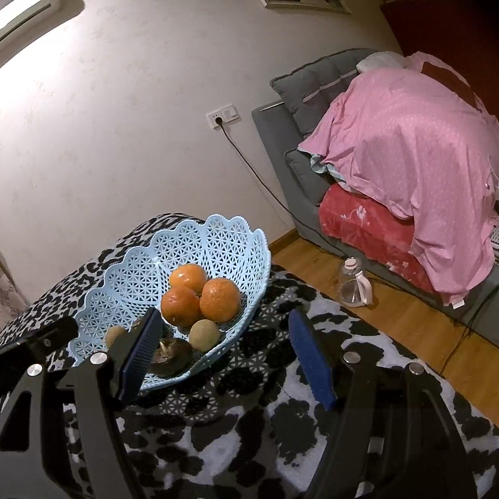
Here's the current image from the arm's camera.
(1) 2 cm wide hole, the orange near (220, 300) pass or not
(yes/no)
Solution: No.
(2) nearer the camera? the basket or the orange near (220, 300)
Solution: The orange.
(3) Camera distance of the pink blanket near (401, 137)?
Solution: Around 54.5 cm.
